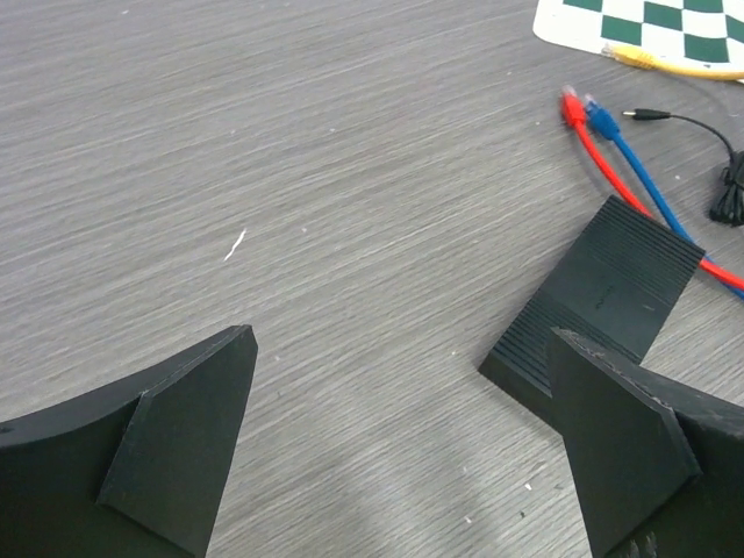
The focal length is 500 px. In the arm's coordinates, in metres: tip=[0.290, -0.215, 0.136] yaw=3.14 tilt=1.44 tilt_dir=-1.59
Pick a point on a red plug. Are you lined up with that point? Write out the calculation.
Red plug: pixel (571, 107)
Where the gripper would land if lowered straight down: (385, 448)
Gap right in the picture: about 0.135 m
Gap up in the picture: about 0.245 m
Picture right, in the arm's axes = (cos(yaw), sin(yaw)) = (cos(3.14), sin(3.14)) = (-1.000, 0.002)
Picture up, in the arm's axes = (-sin(yaw), cos(yaw)) = (-0.002, -1.000)
Move = gap right * picture right + gap up * picture up = 0.135 * (-1.000, 0.002) + 0.245 * (-0.002, -1.000) = (-0.135, -0.245) m
Target = tip + move = (0.290, -0.215) + (-0.135, -0.245) = (0.155, -0.460) m
Length of the move = sqrt((-0.135)^2 + (-0.245)^2) = 0.280 m
Lined up (within 0.02 m)? 0.280 >= 0.02, so no
